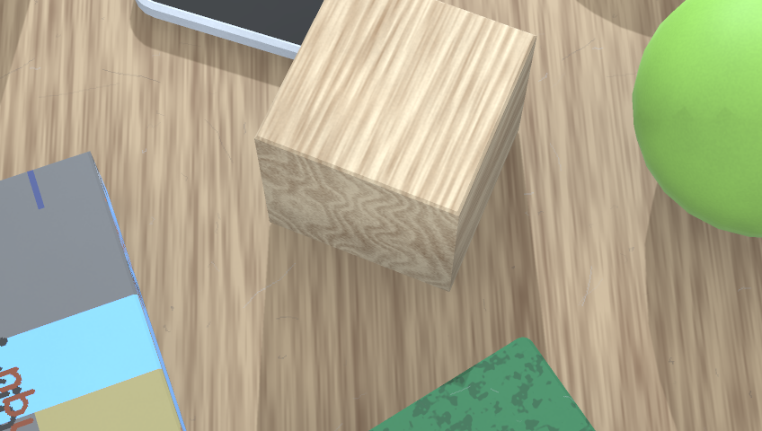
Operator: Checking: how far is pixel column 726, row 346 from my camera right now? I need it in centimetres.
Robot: 41.2cm.
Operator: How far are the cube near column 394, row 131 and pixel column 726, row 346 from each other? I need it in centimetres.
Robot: 11.8cm.
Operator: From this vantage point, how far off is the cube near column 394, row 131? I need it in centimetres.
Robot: 37.5cm.
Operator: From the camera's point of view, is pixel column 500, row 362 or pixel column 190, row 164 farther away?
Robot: Pixel column 190, row 164.
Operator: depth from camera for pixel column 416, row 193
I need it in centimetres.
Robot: 36.8cm.
